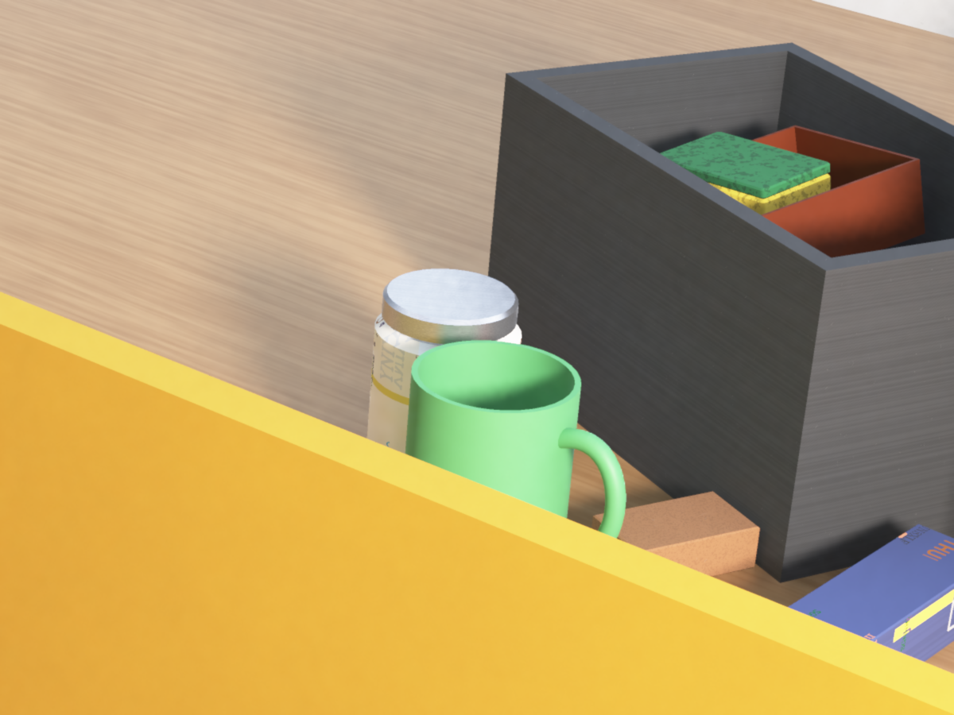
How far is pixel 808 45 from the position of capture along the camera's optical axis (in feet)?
6.98

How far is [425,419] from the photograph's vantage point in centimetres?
123.5

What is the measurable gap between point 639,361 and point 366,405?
0.16 metres

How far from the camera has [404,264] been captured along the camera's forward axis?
1634 millimetres

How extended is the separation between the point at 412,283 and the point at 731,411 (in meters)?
0.18

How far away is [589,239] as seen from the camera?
1407 mm

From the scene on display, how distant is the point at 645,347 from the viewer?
137.3cm

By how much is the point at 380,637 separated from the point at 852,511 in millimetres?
505

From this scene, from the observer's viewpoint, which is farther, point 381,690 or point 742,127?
point 742,127

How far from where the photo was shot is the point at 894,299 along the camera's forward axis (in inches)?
49.52

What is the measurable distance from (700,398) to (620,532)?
0.10m

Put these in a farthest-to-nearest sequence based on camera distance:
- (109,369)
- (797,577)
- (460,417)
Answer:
1. (797,577)
2. (460,417)
3. (109,369)

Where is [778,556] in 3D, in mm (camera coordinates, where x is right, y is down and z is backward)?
(151, 100, -1295)

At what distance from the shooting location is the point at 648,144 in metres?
1.51

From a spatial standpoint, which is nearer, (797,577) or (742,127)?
(797,577)

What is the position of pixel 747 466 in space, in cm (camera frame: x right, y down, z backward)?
(13.7, 5.5, -130.7)

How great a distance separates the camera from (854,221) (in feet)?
4.58

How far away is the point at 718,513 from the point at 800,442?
68 mm

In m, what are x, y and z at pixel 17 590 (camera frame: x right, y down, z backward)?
(-0.169, 0.086, -0.951)

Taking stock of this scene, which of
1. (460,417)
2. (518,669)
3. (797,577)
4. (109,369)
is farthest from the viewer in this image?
(797,577)

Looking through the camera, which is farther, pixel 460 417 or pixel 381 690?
pixel 460 417

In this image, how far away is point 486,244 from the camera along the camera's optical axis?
1.68 metres

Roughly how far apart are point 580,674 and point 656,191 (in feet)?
1.89
